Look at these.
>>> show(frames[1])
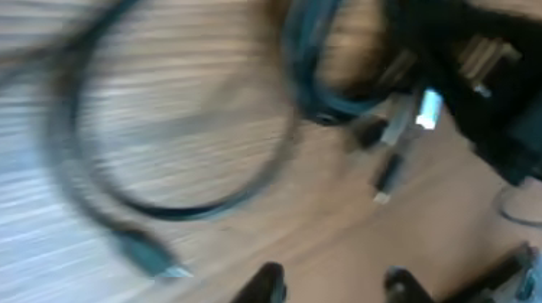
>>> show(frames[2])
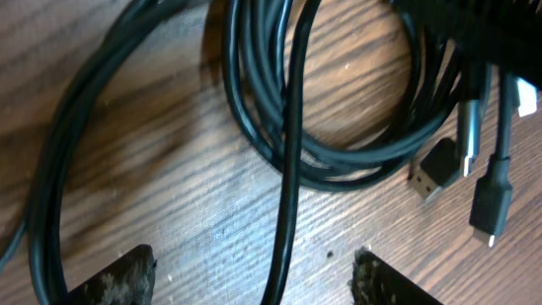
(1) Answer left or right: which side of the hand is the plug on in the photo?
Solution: right
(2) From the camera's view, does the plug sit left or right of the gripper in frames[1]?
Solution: left
